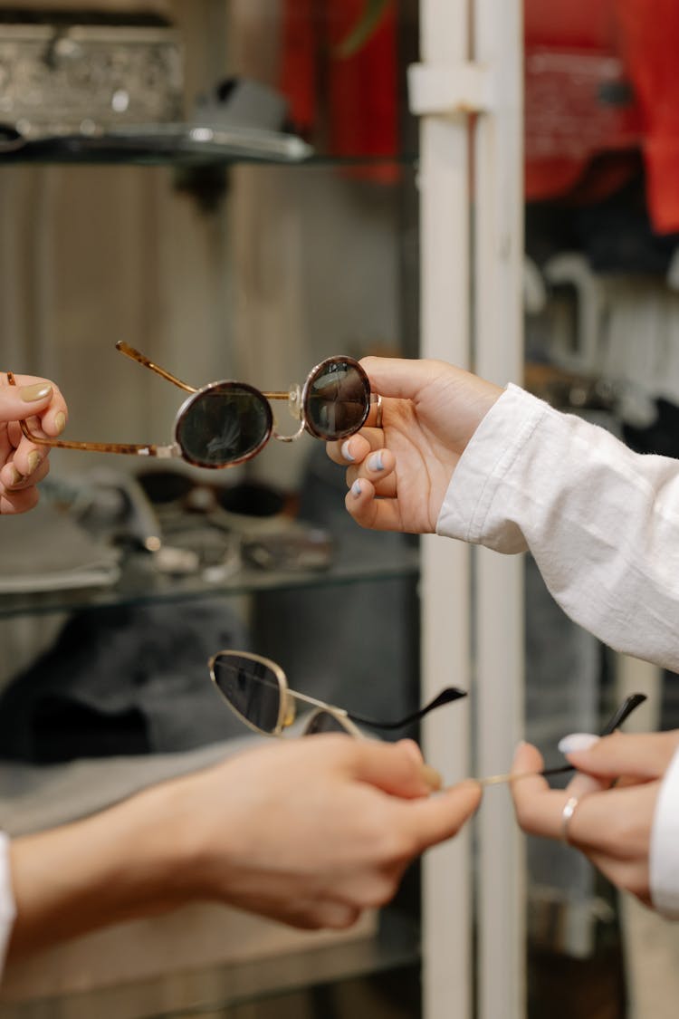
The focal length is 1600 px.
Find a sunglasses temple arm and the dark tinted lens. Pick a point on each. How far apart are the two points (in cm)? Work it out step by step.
Sunglasses temple arm: pixel (569, 767), depth ≈ 72.3 cm
Dark tinted lens: pixel (223, 425), depth ≈ 76.6 cm
Difference in the image plane ≈ 22.4 cm
Depth difference = 76.6 - 72.3 = 4.3 cm
Total distance = sqrt(difference in the image plane^2 + depth difference^2) = sqrt(22.4^2 + 4.3^2) = 22.8 cm
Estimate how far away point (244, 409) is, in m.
0.77
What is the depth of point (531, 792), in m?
0.70
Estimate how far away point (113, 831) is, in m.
0.64
